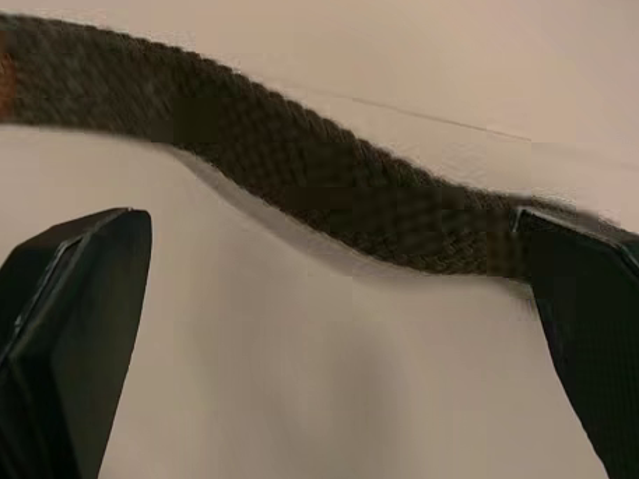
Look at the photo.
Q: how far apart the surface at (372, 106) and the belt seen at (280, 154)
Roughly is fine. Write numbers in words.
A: four centimetres
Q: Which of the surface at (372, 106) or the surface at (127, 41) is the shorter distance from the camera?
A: the surface at (127, 41)
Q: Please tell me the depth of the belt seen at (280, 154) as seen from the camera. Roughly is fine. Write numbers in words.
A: thirteen centimetres
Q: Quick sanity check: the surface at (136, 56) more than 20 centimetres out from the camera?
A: nope
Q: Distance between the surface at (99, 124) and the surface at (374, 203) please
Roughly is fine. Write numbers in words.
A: seven centimetres
